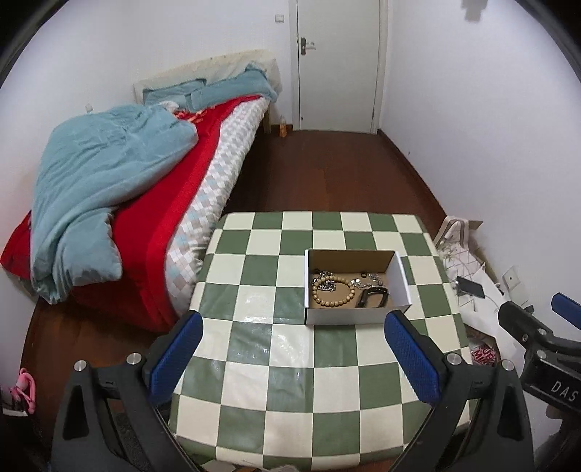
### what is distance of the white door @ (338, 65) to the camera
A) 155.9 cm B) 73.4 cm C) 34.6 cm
A) 155.9 cm

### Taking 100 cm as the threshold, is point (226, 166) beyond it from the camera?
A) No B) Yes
A) No

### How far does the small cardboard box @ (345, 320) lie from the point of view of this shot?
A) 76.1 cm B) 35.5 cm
B) 35.5 cm

